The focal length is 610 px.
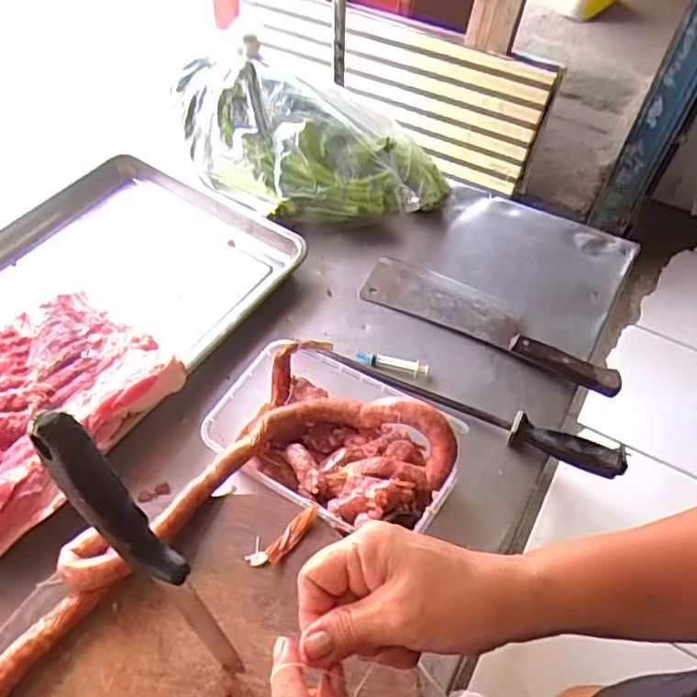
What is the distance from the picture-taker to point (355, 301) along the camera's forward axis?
2.828ft

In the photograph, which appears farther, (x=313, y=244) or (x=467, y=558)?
(x=313, y=244)

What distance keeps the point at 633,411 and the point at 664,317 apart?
14.53 inches

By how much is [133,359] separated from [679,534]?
58.6cm

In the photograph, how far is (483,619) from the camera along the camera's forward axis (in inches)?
12.00

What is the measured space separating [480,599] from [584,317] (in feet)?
2.048

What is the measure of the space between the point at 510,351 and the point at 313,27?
3.993 ft

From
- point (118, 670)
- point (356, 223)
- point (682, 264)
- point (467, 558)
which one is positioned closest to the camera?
point (467, 558)

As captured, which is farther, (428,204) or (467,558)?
(428,204)

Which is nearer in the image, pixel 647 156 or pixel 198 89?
pixel 198 89

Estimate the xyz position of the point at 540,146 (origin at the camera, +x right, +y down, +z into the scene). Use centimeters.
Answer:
(63.1, -66.4, 201.0)

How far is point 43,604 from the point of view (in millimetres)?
520

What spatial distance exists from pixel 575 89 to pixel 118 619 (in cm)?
216.6

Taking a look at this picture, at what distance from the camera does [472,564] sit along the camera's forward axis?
0.318 meters

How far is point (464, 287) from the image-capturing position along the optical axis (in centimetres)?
86.5

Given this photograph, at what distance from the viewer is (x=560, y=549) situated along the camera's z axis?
33.0cm

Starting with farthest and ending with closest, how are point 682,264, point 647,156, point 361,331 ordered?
point 682,264, point 647,156, point 361,331

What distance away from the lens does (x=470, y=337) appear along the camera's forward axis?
2.681 ft

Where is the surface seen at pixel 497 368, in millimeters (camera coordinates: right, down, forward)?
(191, 25, 783)

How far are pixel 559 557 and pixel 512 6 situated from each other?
1169mm

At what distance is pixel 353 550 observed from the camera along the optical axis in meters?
0.328

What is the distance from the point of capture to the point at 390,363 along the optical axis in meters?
0.770

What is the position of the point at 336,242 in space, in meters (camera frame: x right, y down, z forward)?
(-0.018, -0.158, 0.911)
